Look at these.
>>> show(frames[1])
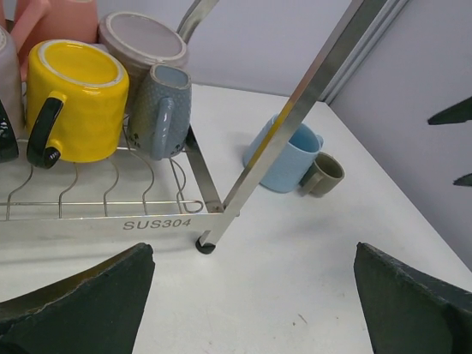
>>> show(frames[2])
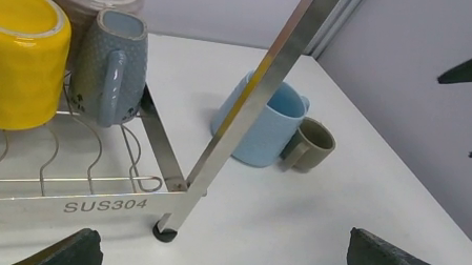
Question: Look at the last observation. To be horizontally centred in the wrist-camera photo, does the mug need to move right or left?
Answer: right

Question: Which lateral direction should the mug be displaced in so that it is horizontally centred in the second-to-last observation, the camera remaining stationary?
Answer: right

